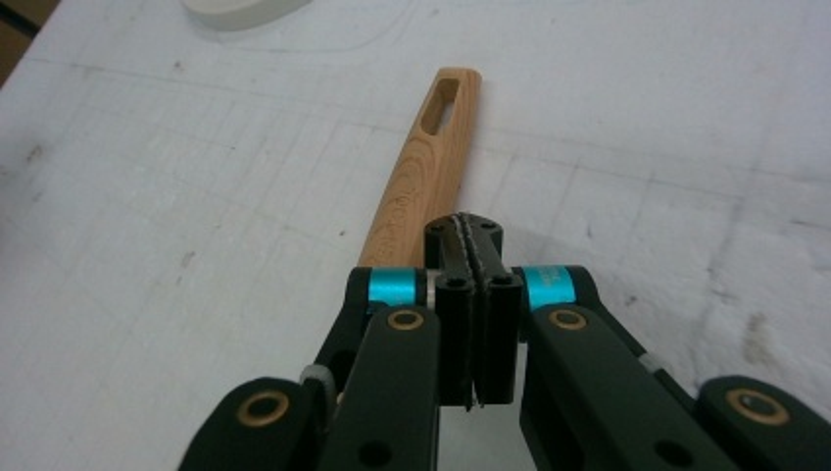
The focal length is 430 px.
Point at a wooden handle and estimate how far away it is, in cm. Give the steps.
Position in the image: (426, 179)
Edges: (398, 161), (460, 185)
Apparent size = √((460 - 398)² + (185 - 161)²) = 66 px
Real size ≈ 2.2 cm
Depth = focal length · real size / apparent size = 430 · 2.2 / 66 = 14.3 cm
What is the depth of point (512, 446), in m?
0.103
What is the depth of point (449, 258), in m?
0.086
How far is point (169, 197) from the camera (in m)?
0.212
